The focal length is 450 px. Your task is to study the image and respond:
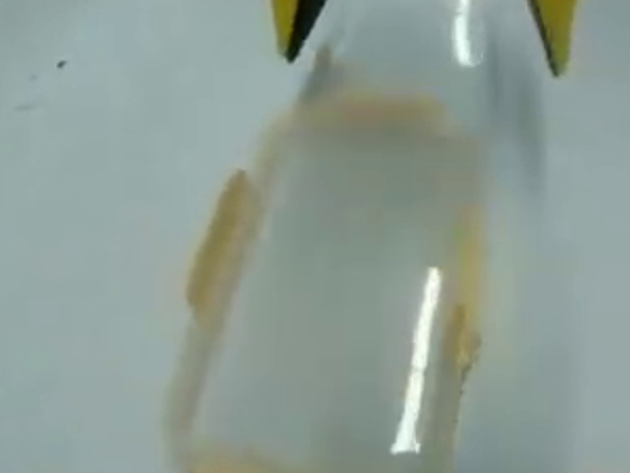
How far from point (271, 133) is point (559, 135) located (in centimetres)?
15.3

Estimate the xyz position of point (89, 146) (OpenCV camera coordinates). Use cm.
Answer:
(-15.2, -6.3, 27.0)

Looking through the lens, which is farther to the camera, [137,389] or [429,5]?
[429,5]

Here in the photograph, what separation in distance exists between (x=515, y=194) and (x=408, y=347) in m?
0.09

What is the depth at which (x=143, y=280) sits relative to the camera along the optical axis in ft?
0.67

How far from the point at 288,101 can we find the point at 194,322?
0.14 meters

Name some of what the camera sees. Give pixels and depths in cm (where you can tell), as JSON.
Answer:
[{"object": "clear plastic food container", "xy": [334, 328]}, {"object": "white tabletop", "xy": [1, 255], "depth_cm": 23.8}]

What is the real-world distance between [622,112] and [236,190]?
0.726 feet

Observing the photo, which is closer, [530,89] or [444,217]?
[444,217]

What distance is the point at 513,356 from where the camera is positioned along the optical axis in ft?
0.51

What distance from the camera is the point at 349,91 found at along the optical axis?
244mm

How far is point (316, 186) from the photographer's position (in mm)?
212

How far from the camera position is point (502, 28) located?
0.849 ft

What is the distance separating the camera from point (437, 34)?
10.33 inches

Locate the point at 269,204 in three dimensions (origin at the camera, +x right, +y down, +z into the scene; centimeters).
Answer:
(-2.1, -1.5, 21.1)

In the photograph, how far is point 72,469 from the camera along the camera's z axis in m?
0.16

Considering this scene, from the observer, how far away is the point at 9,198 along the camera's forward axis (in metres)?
0.27

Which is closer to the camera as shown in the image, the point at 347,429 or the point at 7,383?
the point at 347,429
